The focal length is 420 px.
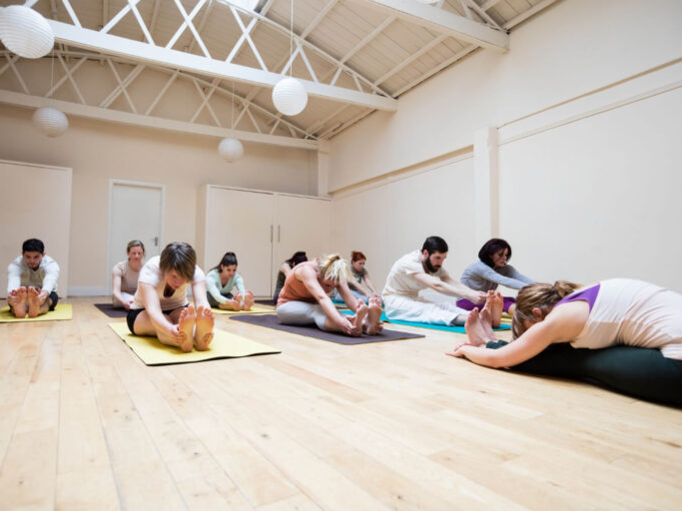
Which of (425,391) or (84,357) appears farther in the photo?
(84,357)

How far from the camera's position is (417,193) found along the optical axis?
661 cm

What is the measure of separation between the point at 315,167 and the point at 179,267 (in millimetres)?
7620

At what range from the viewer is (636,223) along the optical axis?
12.4 feet

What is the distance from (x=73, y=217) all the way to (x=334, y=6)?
18.4 ft

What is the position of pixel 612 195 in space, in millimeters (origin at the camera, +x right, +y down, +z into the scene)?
(2592, -576, 3968)

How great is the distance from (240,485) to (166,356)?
1488mm

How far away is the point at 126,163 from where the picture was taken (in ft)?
25.7

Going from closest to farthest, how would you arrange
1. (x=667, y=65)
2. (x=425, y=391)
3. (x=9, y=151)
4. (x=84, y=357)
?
(x=425, y=391) → (x=84, y=357) → (x=667, y=65) → (x=9, y=151)

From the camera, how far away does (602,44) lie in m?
4.03

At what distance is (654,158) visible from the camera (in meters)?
3.66

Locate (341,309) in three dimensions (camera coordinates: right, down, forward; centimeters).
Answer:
(1, 66, 504)

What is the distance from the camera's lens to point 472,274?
158 inches

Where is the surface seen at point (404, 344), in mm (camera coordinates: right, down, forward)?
(432, 603, 2819)

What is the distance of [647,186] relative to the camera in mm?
3697

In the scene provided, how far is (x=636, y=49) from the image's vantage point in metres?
3.77

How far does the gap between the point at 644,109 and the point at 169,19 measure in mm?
6552

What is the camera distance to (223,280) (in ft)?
16.2

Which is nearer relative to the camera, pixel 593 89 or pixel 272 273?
pixel 593 89

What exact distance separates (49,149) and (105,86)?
4.86 ft

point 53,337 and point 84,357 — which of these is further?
point 53,337

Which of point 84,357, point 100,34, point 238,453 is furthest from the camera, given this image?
point 100,34

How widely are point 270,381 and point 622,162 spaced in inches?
153
